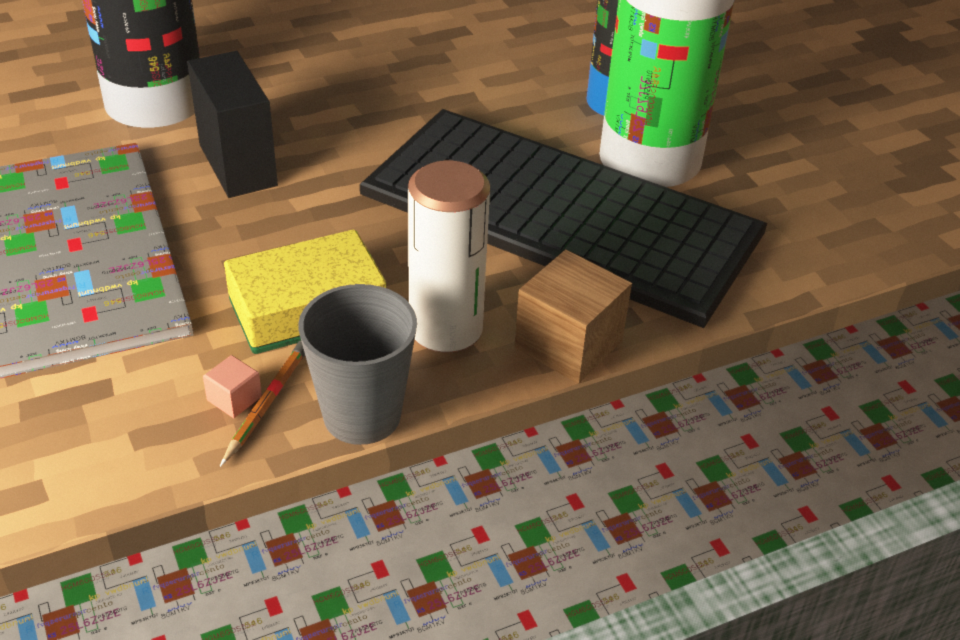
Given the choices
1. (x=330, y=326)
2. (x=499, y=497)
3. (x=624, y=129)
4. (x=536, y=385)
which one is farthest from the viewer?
(x=499, y=497)

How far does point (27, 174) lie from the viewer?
97.0 centimetres

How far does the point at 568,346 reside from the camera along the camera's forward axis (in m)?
0.823

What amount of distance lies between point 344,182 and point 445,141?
93 mm

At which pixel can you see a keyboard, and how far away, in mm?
(585, 214), 950 mm

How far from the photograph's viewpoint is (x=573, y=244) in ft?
3.025

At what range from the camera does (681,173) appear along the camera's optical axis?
3.293 ft

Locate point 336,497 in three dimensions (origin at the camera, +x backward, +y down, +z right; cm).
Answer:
(-195.1, 28.7, -23.2)

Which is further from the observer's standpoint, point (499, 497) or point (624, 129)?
point (499, 497)

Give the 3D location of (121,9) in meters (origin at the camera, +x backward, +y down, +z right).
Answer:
(-0.967, -0.249, -0.287)

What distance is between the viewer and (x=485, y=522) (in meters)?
1.925

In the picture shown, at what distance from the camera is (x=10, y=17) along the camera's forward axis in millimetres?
1170

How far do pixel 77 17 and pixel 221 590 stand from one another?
94.9 centimetres

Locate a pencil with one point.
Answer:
(264, 402)

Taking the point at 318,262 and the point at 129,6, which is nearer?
the point at 318,262

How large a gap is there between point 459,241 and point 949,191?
0.476m

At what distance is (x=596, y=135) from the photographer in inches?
41.73

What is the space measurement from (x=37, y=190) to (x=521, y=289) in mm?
409

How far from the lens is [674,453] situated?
6.710 ft
